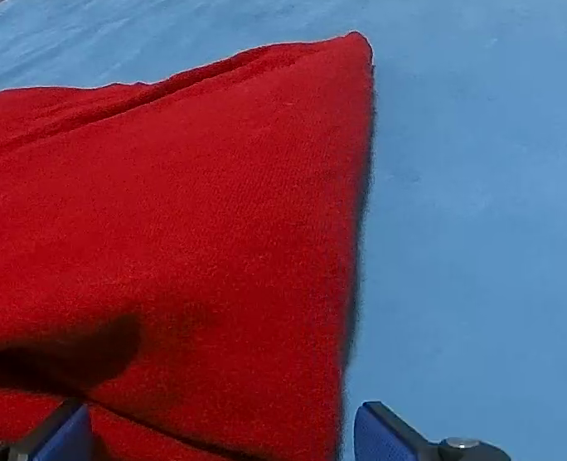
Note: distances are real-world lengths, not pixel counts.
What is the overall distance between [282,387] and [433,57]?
0.34m

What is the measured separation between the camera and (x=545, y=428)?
0.15 m

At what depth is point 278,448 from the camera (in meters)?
0.15

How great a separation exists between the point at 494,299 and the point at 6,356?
164 mm

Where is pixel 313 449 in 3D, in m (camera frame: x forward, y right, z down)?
(0.148, 0.008, 0.055)

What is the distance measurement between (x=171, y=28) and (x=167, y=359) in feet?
1.58

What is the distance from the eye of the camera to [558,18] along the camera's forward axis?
1.661ft

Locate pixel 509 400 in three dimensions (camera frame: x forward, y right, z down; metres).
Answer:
(0.166, 0.066, 0.048)

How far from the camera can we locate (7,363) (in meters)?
0.18

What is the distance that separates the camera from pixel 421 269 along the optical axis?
22.2 cm

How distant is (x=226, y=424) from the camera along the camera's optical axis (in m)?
0.15

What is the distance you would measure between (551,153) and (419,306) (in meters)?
0.14

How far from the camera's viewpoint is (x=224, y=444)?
0.15m

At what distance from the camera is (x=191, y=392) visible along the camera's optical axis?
161 mm

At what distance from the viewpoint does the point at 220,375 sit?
163 mm

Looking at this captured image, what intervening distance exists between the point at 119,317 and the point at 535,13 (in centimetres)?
50.6

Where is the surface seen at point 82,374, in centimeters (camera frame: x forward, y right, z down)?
(16.8, -5.8, 4.1)
